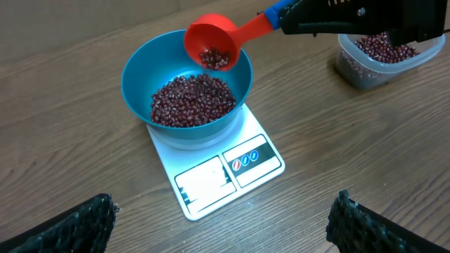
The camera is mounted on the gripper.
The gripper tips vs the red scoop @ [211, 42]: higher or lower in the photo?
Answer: The gripper tips are lower in the photo.
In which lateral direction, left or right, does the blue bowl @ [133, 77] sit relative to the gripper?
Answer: From what I can see, left.
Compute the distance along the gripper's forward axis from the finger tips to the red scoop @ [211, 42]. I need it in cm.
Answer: 20.1 centimetres ahead.
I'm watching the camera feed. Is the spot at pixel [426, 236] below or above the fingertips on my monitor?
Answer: In the shot, the spot at pixel [426, 236] is below the fingertips.
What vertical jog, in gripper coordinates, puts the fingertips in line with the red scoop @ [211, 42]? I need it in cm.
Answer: Shift 4.5 centimetres up.
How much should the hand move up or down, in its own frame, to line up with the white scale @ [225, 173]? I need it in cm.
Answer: You'd move 12.2 centimetres down.
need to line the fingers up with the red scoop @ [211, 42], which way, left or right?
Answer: Left for the red scoop @ [211, 42].
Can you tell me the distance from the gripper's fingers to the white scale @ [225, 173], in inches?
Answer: roughly 8.6 inches
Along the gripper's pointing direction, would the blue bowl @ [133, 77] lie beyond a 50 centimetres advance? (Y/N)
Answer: N
